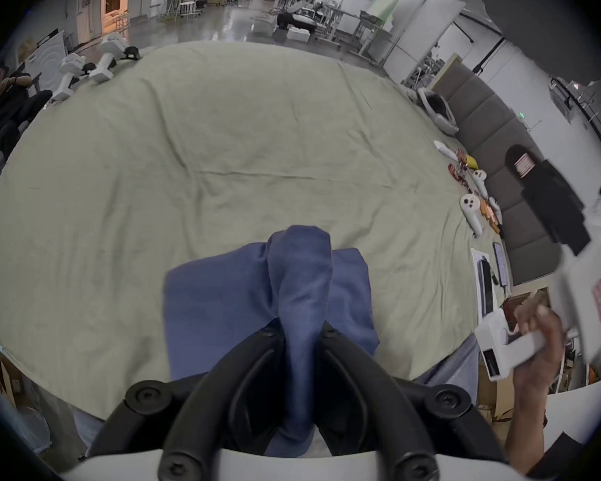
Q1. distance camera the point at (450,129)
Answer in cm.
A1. around 62.1 cm

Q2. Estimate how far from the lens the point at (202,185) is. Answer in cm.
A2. around 24.3 cm

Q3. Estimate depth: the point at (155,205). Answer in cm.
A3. around 21.2 cm

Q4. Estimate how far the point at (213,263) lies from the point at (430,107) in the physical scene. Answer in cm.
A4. around 100.9 cm

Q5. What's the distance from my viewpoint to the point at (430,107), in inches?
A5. around 24.6 in

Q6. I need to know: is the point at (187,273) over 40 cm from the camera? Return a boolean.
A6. false

